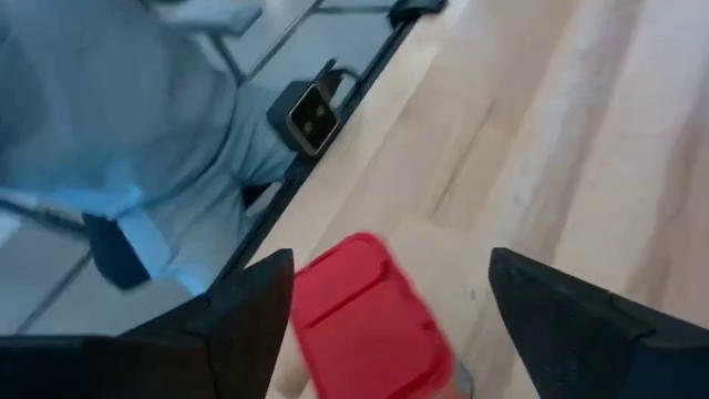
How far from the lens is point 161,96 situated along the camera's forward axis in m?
0.63

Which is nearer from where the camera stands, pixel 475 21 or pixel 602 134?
pixel 602 134

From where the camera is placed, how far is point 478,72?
290mm

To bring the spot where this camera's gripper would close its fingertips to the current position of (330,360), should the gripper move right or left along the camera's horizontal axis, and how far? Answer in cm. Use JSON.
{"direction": "left", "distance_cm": 1.9}

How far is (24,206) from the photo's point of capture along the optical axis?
0.87m

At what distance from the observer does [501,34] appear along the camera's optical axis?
305 mm

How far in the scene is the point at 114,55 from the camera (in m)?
0.57

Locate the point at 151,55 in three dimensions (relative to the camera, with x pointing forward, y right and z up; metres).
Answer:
(0.617, -0.355, 0.255)

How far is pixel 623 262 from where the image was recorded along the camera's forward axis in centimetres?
17.9

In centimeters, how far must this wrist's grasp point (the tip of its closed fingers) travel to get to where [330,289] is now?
3.6

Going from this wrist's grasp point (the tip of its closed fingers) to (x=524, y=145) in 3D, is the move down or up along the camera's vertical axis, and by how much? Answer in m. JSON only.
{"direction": "up", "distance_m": 0.056}

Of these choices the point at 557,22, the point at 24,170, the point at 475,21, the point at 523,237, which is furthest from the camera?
the point at 24,170

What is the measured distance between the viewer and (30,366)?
0.117 feet

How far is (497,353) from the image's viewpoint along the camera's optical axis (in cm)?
17.8

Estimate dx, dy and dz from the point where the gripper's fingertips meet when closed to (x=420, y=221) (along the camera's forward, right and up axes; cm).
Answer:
(12.5, 3.2, 0.7)

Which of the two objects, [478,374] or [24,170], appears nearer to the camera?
[478,374]

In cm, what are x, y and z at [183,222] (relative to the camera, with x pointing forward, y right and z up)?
(68.1, -32.9, -3.7)

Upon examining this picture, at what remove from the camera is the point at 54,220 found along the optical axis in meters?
0.91

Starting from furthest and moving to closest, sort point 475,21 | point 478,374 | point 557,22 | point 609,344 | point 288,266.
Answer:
point 475,21
point 557,22
point 478,374
point 288,266
point 609,344

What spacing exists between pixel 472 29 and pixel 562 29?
74 millimetres

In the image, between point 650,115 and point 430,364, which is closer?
point 430,364

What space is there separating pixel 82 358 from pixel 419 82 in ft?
1.02

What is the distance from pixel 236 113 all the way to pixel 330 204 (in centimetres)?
56.5

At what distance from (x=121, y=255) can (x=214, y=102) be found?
37.9cm

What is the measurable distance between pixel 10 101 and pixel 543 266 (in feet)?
2.30

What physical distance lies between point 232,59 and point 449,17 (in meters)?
0.71

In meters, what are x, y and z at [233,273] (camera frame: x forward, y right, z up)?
(0.269, -0.092, -0.053)
